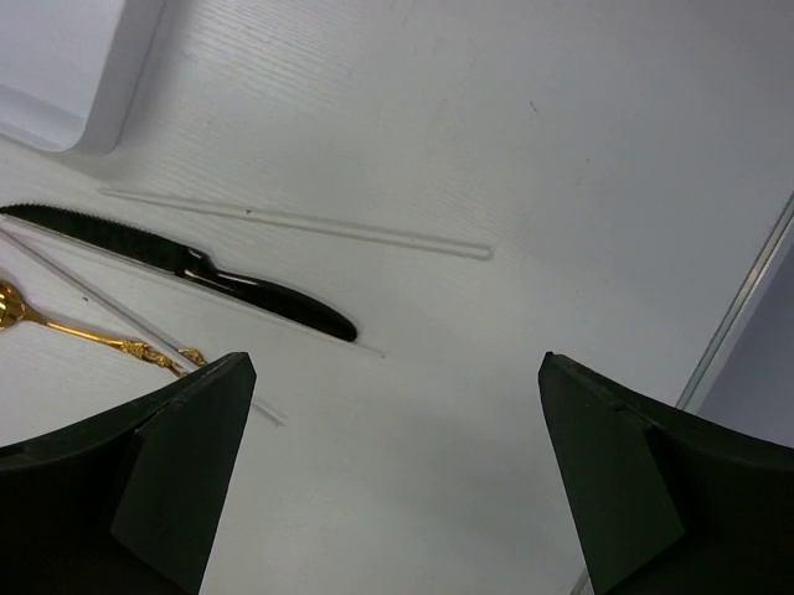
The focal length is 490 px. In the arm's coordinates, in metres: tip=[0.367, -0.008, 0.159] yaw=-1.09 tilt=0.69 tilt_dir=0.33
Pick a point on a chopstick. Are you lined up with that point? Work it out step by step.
Chopstick: pixel (298, 223)
Going straight down, the gripper lands at: (366, 287)
Error right in the image ≈ -0.039 m
Error up in the image ≈ 0.040 m
Image right, in the arm's axes = (cos(yaw), sin(yaw)) = (cos(-1.09), sin(-1.09)) = (0.462, -0.887)
Image up, in the arm's axes = (-sin(yaw), cos(yaw)) = (0.887, 0.462)
Move = error right · image right + error up · image up = -0.039 · (0.462, -0.887) + 0.040 · (0.887, 0.462) = (0.017, 0.053) m
Target = tip + move = (0.367, -0.008) + (0.017, 0.053) = (0.384, 0.045) m
Distance to move = √(0.017² + 0.053²) = 0.056 m
Lined up (within 0.02 m)? 0.056 ≥ 0.02, so no
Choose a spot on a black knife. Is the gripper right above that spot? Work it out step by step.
Black knife: pixel (186, 267)
Going straight down, the gripper lands at: (366, 287)
Error right in the image ≈ -0.106 m
Error up in the image ≈ 0.016 m
Image right, in the arm's axes = (cos(yaw), sin(yaw)) = (cos(-1.09), sin(-1.09)) = (0.462, -0.887)
Image up, in the arm's axes = (-sin(yaw), cos(yaw)) = (0.887, 0.462)
Move = error right · image right + error up · image up = -0.106 · (0.462, -0.887) + 0.016 · (0.887, 0.462) = (-0.035, 0.101) m
Target = tip + move = (0.367, -0.008) + (-0.035, 0.101) = (0.332, 0.093) m
Distance to move = √((-0.035)² + 0.101²) = 0.107 m
Lined up (within 0.02 m)? 0.107 ≥ 0.02, so no
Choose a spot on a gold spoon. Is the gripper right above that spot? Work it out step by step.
Gold spoon: pixel (75, 329)
Going straight down, the gripper lands at: (366, 287)
Error right in the image ≈ -0.177 m
Error up in the image ≈ -0.021 m
Image right, in the arm's axes = (cos(yaw), sin(yaw)) = (cos(-1.09), sin(-1.09)) = (0.462, -0.887)
Image up, in the arm's axes = (-sin(yaw), cos(yaw)) = (0.887, 0.462)
Move = error right · image right + error up · image up = -0.177 · (0.462, -0.887) + (-0.021) · (0.887, 0.462) = (-0.100, 0.147) m
Target = tip + move = (0.367, -0.008) + (-0.100, 0.147) = (0.267, 0.139) m
Distance to move = √((-0.100)² + 0.147²) = 0.178 m
Lined up (within 0.02 m)? 0.178 ≥ 0.02, so no
